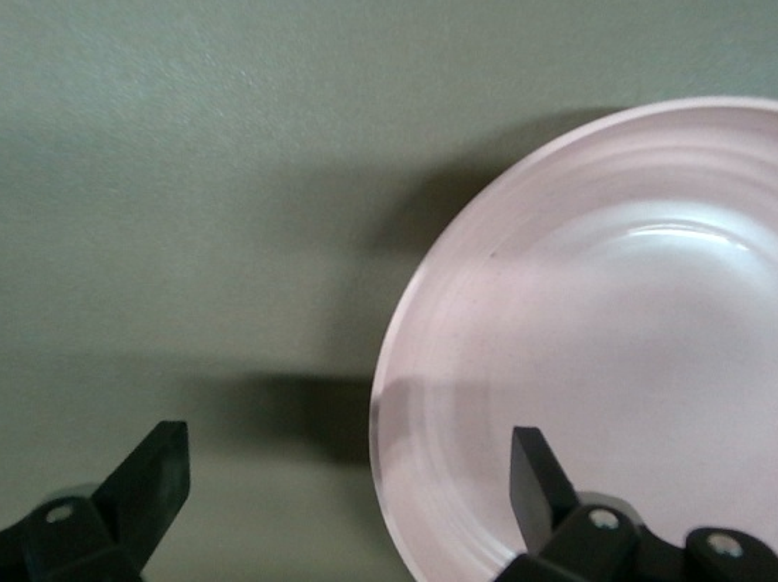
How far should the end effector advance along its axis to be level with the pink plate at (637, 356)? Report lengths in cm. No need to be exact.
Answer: 3 centimeters
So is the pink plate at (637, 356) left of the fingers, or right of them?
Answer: right
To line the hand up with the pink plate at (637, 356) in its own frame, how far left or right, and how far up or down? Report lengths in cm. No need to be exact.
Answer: right 10 centimeters, up 2 centimeters
